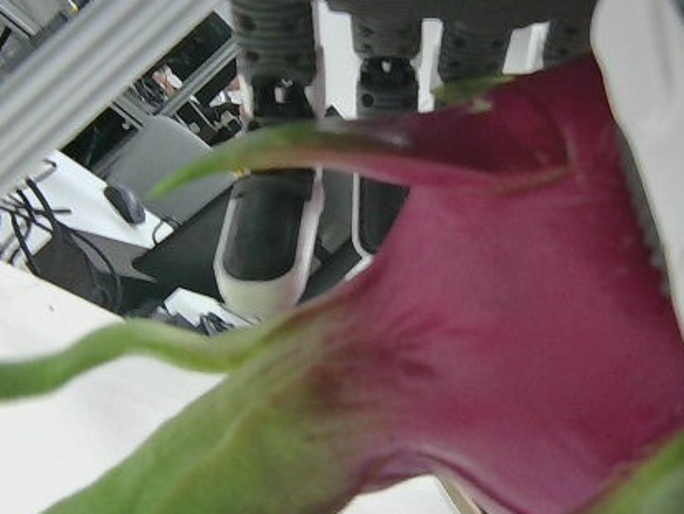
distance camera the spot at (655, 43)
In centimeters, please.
7.4
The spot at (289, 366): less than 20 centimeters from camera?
Yes.
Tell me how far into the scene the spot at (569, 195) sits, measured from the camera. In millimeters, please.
101
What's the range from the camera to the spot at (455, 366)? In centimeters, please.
11.2
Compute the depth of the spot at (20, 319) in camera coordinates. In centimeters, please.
67.2
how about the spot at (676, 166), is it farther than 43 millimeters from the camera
Yes.
